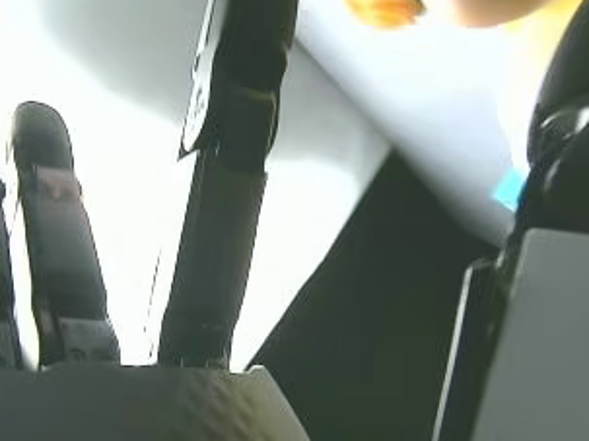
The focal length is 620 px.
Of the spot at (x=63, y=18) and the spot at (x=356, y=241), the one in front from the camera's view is the spot at (x=63, y=18).
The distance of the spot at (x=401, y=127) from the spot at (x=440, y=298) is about 12.9 inches.
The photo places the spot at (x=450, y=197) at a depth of 27.7 inches.
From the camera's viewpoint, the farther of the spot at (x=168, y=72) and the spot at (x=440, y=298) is the spot at (x=440, y=298).
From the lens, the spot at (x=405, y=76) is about 16.8 inches away.
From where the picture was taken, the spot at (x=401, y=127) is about 21.5 inches away.
